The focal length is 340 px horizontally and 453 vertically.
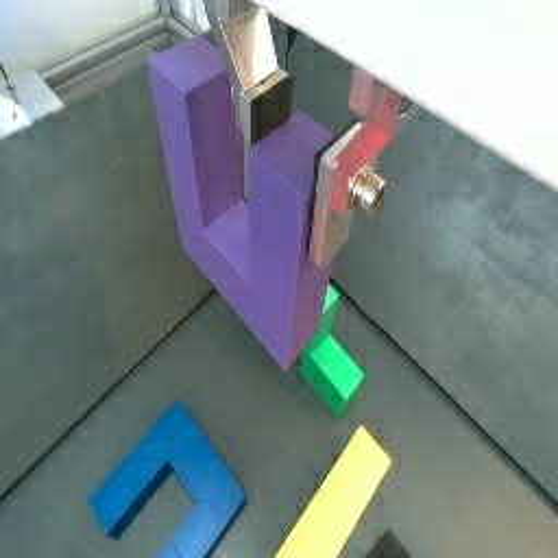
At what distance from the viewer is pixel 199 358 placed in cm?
39.9

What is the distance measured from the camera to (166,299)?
1.314 feet

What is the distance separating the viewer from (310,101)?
0.43 meters

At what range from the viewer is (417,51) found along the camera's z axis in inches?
2.68

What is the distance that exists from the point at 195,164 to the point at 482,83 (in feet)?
0.47

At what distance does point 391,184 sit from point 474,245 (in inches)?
4.02

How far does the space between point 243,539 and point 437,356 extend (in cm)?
25.9

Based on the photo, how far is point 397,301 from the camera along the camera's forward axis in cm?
41.3

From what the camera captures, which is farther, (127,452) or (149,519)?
(127,452)

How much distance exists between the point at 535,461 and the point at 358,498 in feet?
0.65

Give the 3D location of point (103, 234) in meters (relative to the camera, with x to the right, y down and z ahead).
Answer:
(-0.175, -0.037, 0.353)

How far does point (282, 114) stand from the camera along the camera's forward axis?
0.15 meters

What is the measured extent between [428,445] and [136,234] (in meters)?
0.36

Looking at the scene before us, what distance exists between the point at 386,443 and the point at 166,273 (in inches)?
11.21

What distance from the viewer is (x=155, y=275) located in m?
0.39

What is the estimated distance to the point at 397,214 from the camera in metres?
0.40

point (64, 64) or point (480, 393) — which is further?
point (64, 64)

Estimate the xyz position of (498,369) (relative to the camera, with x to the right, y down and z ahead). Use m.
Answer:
(0.239, 0.070, 0.358)

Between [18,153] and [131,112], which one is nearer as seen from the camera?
[18,153]

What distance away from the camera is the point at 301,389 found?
38.9cm

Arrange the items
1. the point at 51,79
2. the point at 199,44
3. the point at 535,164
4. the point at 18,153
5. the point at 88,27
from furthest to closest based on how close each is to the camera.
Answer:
1. the point at 88,27
2. the point at 51,79
3. the point at 18,153
4. the point at 199,44
5. the point at 535,164

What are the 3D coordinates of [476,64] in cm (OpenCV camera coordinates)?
(3.8, -3.0, 6.2)

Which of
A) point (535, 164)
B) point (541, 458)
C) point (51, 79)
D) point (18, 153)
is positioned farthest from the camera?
point (51, 79)
